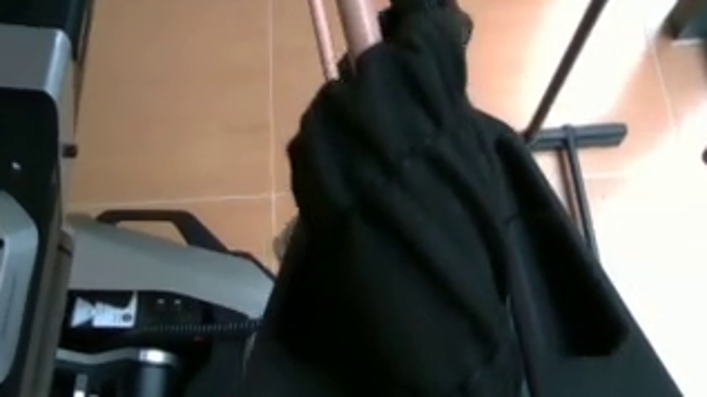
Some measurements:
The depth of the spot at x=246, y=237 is 129 cm.
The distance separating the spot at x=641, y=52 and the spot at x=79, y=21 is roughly 124 cm.
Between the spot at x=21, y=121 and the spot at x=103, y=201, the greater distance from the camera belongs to the spot at x=103, y=201.
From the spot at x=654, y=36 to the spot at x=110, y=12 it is 113 cm.
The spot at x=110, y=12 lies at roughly 148 cm from the camera.
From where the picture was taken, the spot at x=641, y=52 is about 145 cm away.
